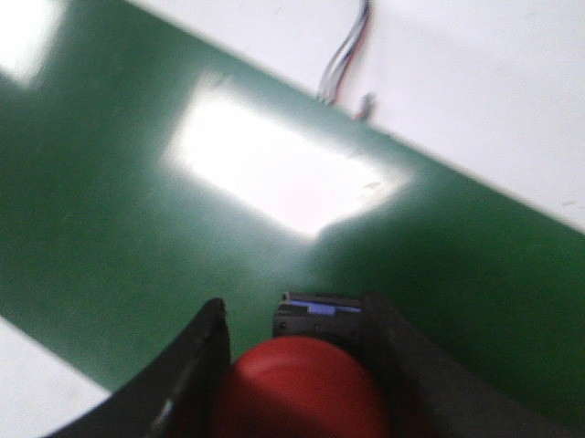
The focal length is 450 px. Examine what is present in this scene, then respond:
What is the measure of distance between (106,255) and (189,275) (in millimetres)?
40

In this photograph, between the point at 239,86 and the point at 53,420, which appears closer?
the point at 239,86

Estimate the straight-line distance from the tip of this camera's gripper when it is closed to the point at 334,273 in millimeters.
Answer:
71

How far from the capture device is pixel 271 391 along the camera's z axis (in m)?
0.086

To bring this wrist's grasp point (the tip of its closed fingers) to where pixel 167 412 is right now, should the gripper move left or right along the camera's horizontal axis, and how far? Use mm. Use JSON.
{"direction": "left", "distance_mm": 21}

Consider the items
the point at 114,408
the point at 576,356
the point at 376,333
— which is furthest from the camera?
the point at 576,356

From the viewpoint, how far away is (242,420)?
0.280 ft

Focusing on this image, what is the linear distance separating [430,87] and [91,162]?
0.174 meters

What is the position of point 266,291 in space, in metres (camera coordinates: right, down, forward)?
(-0.010, 0.035, 0.189)

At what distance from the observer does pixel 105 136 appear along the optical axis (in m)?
0.206

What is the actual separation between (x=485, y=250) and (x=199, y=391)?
0.438 ft

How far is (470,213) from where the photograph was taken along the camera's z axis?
0.179 m

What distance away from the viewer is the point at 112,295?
19.9 centimetres

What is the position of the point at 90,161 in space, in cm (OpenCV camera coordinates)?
(-9.1, -2.1, 20.6)

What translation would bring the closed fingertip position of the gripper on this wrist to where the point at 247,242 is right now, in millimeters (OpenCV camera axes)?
(-21, -17, 76)

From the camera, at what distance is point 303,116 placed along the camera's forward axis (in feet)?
0.629

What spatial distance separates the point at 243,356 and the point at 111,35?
0.173 metres

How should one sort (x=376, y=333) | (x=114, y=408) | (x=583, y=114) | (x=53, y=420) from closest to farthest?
(x=114, y=408) → (x=376, y=333) → (x=583, y=114) → (x=53, y=420)

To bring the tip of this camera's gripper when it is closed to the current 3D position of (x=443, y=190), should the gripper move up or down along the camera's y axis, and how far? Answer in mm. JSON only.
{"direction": "up", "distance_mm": 39}

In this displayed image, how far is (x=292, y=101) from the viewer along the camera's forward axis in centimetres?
19.3

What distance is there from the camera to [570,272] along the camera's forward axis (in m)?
0.172

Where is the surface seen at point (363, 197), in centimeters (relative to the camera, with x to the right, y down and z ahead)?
(3.0, -0.4, 18.6)

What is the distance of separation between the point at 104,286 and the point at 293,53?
15.3cm

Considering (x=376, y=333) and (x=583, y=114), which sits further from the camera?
(x=583, y=114)

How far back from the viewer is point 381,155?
18.5 cm
